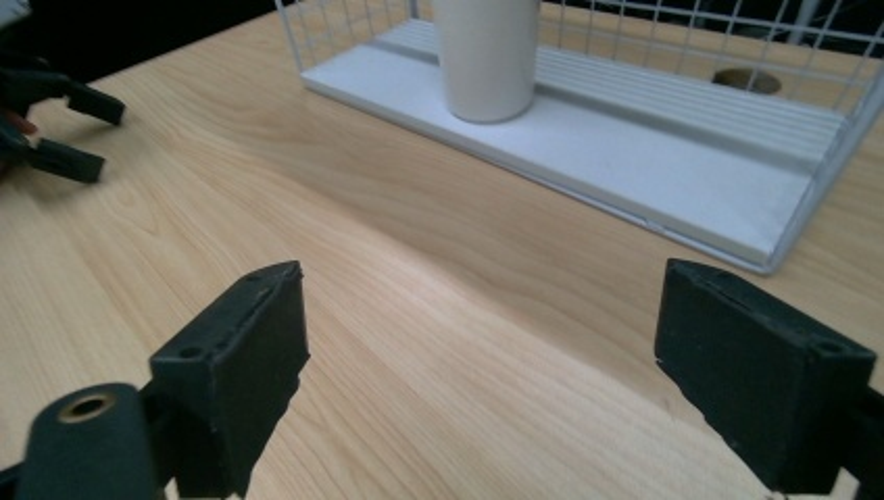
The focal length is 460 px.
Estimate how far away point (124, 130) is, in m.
0.407
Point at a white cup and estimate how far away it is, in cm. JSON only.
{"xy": [486, 28], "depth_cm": 27.3}
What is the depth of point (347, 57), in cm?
43.2
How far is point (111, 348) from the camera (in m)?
0.236
